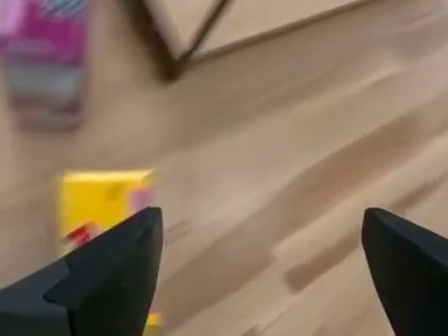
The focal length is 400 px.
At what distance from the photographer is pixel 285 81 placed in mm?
379

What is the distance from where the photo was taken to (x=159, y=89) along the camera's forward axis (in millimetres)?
331

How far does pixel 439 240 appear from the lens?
85 millimetres

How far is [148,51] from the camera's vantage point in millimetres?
333

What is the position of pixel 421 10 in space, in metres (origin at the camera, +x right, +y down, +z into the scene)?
(0.238, -0.190, 0.473)

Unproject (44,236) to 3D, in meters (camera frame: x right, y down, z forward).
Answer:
(-0.124, 0.048, 0.280)

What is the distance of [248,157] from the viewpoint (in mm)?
349

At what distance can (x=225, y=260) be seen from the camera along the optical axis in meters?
0.325

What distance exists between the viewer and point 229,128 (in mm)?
348

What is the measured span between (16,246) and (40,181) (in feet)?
0.153

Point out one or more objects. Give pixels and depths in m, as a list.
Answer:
- yellow box (107,210): 0.182 m

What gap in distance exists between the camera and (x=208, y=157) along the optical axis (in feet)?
1.103

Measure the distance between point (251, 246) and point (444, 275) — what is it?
0.267m

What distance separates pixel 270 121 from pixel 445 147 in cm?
22.1

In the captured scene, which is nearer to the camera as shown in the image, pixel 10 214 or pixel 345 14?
pixel 10 214

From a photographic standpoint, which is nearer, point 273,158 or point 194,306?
point 194,306

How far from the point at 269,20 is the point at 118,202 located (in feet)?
0.711

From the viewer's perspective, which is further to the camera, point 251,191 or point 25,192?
point 251,191
